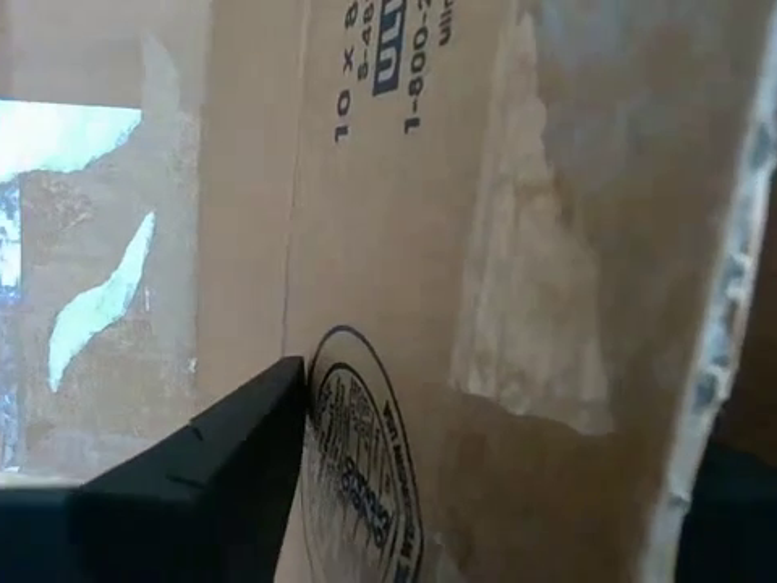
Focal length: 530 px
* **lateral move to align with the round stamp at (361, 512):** 1 centimetre to the left
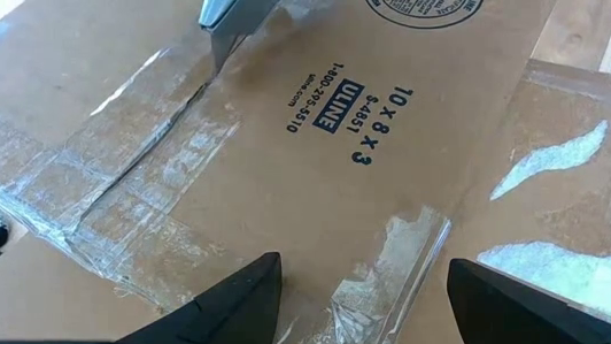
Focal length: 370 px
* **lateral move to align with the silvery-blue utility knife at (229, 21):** 4 centimetres to the left
